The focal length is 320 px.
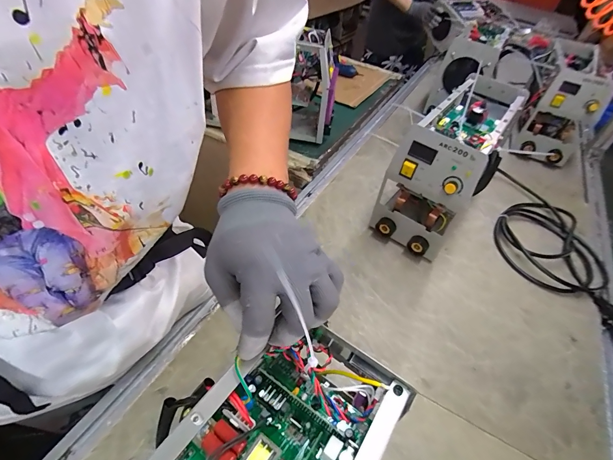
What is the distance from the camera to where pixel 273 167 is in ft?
1.013

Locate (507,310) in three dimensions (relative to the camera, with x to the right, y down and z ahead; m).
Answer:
(0.364, 0.144, 0.559)

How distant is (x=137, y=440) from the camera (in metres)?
0.406

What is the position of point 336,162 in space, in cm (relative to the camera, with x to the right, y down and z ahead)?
(8.5, -18.2, 87.0)

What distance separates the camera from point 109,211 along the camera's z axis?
0.807ft

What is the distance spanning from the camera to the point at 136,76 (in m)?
0.219

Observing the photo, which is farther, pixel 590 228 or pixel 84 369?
pixel 590 228

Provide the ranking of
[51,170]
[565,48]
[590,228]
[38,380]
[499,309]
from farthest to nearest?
1. [565,48]
2. [590,228]
3. [499,309]
4. [38,380]
5. [51,170]

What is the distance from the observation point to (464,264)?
2.111 feet

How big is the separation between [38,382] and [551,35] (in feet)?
8.477

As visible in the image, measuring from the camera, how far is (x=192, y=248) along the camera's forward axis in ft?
1.541

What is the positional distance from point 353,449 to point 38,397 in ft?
1.132

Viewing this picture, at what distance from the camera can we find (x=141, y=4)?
0.200 m

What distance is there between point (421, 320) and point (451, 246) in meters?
0.211

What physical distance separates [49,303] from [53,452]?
27.3cm

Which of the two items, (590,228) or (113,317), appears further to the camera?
(590,228)

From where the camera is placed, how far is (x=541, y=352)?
503 millimetres

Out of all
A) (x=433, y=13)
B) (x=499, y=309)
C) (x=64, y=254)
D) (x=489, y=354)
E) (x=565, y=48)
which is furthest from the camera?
(x=433, y=13)

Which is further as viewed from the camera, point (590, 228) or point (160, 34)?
point (590, 228)

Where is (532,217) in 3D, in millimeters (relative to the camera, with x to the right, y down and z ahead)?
(534, -29, 733)

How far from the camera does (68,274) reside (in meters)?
0.251

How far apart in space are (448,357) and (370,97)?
0.903 meters

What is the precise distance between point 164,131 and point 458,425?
50.1cm
